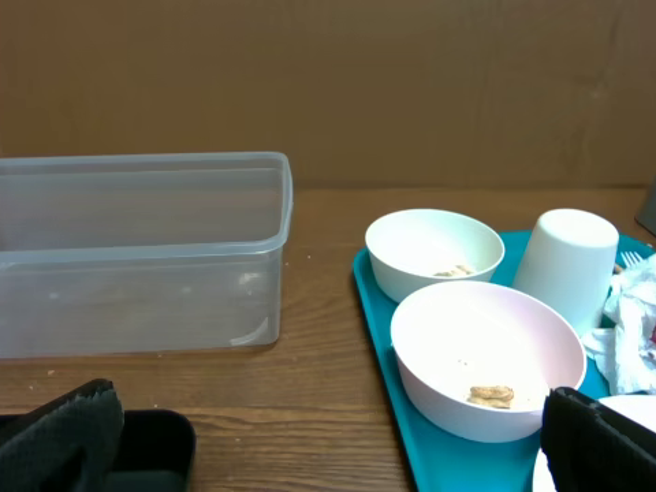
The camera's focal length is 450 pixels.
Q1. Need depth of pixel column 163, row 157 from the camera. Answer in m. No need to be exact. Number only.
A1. 0.42

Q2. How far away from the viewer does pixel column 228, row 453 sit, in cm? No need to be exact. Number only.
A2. 27

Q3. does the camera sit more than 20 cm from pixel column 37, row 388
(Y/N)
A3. Y

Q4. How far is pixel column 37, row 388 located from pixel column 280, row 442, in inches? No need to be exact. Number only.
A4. 7

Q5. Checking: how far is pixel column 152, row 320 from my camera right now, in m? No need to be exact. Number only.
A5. 0.32

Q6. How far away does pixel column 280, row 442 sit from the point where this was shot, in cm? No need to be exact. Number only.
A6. 27

